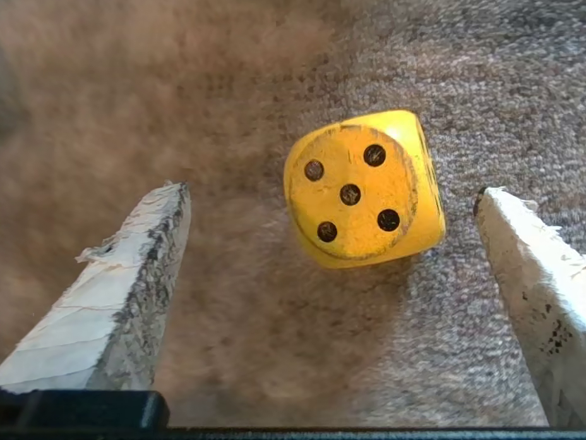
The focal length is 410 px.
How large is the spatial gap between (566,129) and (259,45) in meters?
0.144

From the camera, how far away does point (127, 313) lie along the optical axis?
76 millimetres

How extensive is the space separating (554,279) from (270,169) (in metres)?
0.148

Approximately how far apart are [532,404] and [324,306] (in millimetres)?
98

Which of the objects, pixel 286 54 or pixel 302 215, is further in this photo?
pixel 286 54

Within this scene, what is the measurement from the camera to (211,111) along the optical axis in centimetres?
22.0

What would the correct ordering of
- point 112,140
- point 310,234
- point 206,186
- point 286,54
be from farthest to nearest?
1. point 112,140
2. point 206,186
3. point 286,54
4. point 310,234

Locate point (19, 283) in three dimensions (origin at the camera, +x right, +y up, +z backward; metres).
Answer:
(-0.192, -0.045, -0.287)

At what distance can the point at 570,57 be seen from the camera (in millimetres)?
158

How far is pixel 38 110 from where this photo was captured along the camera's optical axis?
0.270 meters

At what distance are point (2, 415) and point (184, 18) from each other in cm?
21.4

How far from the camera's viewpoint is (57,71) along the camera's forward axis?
0.858 feet

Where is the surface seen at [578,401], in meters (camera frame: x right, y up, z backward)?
(0.052, -0.033, -0.072)

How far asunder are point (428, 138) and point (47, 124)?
0.239 metres

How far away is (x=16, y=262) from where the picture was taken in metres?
0.287

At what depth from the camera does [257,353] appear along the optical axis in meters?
0.218

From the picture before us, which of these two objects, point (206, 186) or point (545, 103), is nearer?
point (545, 103)

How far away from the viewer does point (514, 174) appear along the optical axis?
167 mm

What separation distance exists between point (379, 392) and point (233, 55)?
18.4 centimetres

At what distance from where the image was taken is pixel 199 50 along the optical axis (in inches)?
8.70

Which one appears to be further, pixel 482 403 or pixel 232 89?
pixel 232 89

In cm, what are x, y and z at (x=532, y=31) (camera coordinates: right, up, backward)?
(9.7, 7.6, -16.2)

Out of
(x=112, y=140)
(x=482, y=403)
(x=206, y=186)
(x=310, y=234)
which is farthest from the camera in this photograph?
(x=112, y=140)
